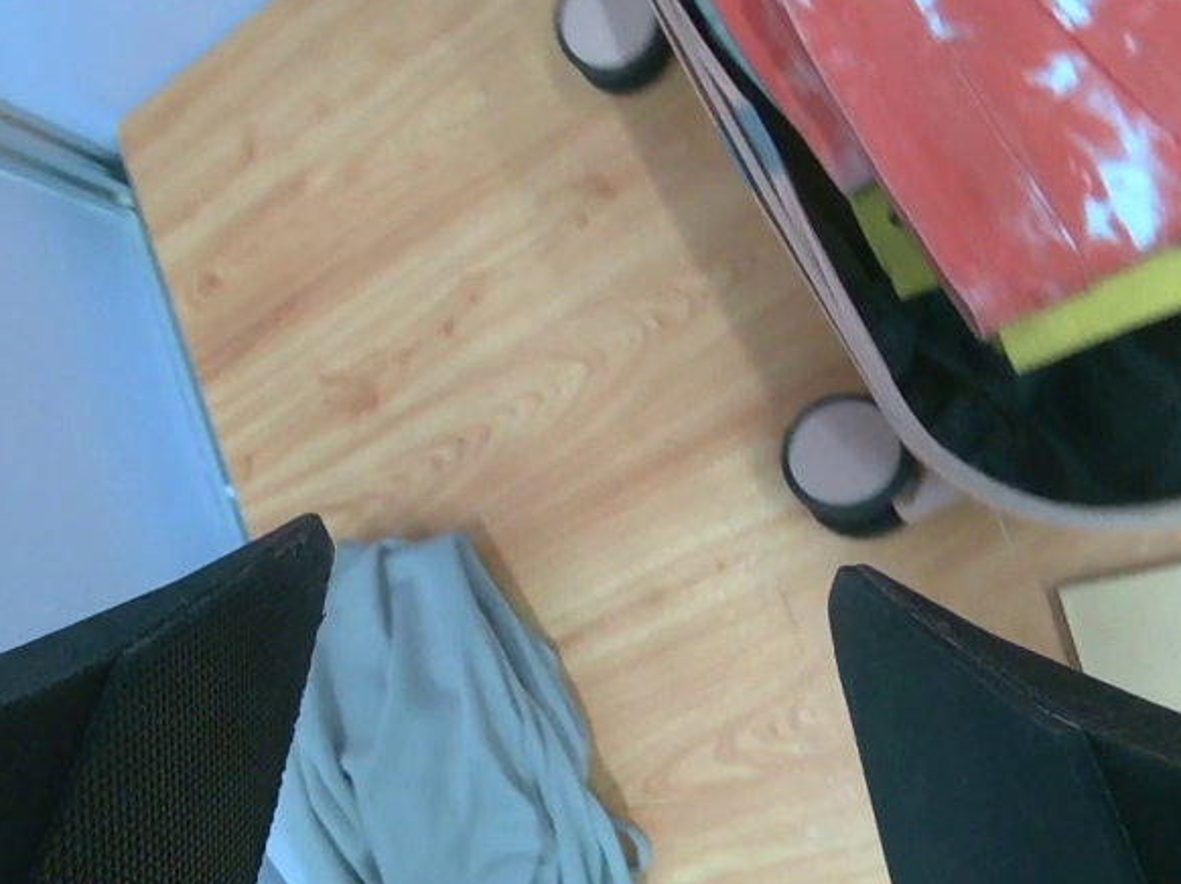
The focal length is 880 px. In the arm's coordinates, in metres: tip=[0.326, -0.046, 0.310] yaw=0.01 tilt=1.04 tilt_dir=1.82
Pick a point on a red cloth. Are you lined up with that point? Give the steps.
Red cloth: pixel (1092, 104)
Going straight down, the gripper lands at: (813, 567)
Gap right in the picture ≈ 0.111 m
Gap up in the picture ≈ 0.157 m
Picture right, in the arm's axes = (cos(yaw), sin(yaw)) = (cos(0.01), sin(0.01)) = (1.000, 0.010)
Picture up, in the arm's axes = (-sin(yaw), cos(yaw)) = (-0.010, 1.000)
Move = gap right × picture right + gap up × picture up = 0.111 × (1.000, 0.010) + 0.157 × (-0.010, 1.000) = (0.109, 0.158) m
Target = tip + move = (0.326, -0.046) + (0.109, 0.158) = (0.435, 0.112) m
Distance to move = √(0.109² + 0.158²) = 0.192 m
Lined up (within 0.02 m)? 0.192 ≥ 0.02, so no
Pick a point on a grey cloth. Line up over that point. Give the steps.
Grey cloth: pixel (441, 832)
Going straight down, the gripper lands at: (813, 567)
Gap right in the picture ≈ -0.163 m
Gap up in the picture ≈ -0.127 m
Picture right, in the arm's axes = (cos(yaw), sin(yaw)) = (cos(0.01), sin(0.01)) = (1.000, 0.010)
Picture up, in the arm's axes = (-sin(yaw), cos(yaw)) = (-0.010, 1.000)
Move = gap right × picture right + gap up × picture up = -0.163 × (1.000, 0.010) + (-0.127) × (-0.010, 1.000) = (-0.162, -0.129) m
Target = tip + move = (0.326, -0.046) + (-0.162, -0.129) = (0.164, -0.175) m
Distance to move = √((-0.162)² + (-0.129)²) = 0.207 m
Lined up before the move (within 0.02 m)? 0.207 ≥ 0.02, so no
